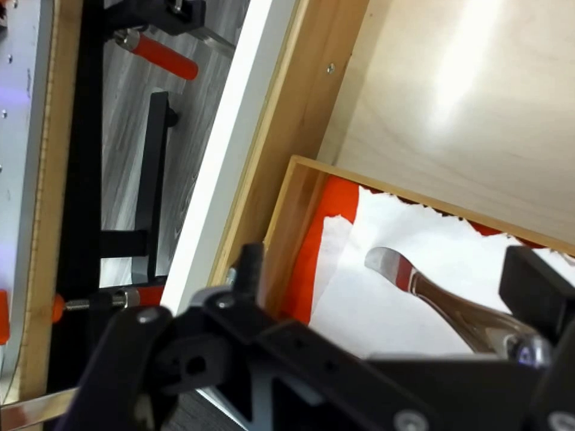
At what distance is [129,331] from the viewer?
0.336ft

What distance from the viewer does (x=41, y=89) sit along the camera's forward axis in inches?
12.36

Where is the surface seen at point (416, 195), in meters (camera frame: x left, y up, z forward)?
(-0.088, 0.014, 0.296)

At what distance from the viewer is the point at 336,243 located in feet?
1.176

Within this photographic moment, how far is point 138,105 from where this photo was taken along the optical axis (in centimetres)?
167.0

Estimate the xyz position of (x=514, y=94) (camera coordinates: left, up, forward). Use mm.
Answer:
(-162, 86, 307)

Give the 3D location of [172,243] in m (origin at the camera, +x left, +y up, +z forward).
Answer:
(0.402, -0.098, 1.552)

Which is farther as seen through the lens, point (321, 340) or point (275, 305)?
point (275, 305)

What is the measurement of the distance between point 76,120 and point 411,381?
1.110 ft

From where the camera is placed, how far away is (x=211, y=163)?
0.322 meters

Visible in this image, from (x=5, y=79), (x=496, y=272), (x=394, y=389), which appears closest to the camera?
(x=394, y=389)

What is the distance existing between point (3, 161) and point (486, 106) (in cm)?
35.1

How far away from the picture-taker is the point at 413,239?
31.7cm

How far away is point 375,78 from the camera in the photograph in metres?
0.365

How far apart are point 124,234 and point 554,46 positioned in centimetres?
134.9

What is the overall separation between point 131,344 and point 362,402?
5.4 cm

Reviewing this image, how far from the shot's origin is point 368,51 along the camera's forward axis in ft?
1.212

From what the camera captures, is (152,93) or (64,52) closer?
(64,52)

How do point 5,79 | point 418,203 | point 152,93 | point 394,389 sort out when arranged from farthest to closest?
point 152,93, point 5,79, point 418,203, point 394,389

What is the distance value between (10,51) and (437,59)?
317 mm

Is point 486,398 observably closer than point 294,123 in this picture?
Yes

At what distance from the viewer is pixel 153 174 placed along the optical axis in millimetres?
1495

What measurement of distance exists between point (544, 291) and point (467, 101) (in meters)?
0.230
